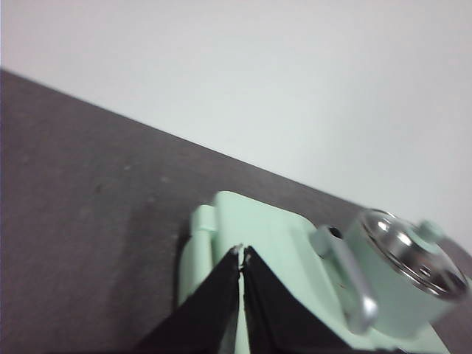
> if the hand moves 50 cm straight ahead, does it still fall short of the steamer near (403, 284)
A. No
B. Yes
A
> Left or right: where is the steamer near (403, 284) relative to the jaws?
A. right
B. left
A
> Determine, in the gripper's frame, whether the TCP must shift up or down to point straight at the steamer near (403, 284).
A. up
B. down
B
